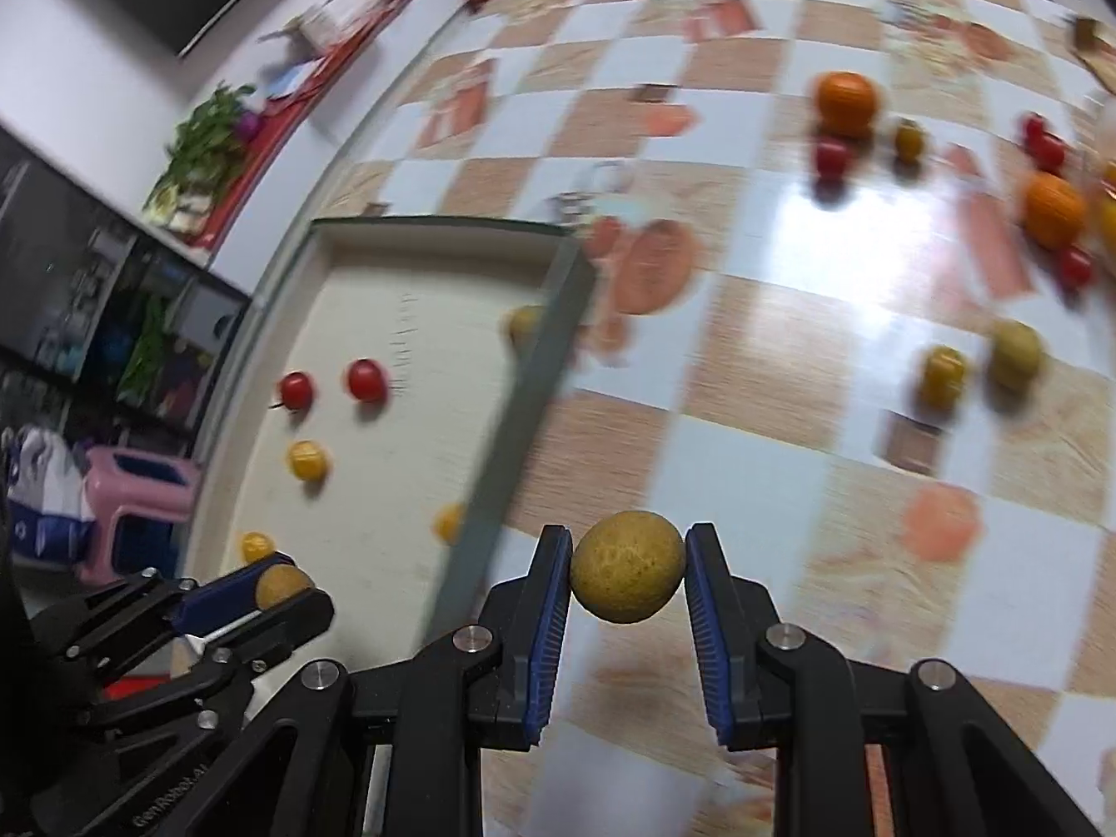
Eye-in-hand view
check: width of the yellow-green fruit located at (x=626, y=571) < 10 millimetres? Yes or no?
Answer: no
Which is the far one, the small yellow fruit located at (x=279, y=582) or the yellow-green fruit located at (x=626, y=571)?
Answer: small yellow fruit
